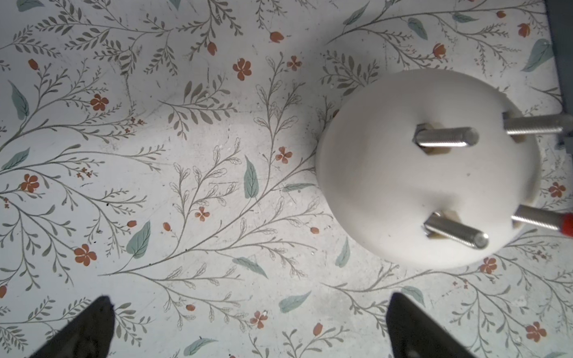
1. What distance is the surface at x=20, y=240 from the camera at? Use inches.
8in
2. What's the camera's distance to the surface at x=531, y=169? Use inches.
6in
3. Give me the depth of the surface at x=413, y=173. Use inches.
6in
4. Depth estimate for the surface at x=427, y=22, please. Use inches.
10in
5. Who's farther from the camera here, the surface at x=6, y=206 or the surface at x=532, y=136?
the surface at x=6, y=206
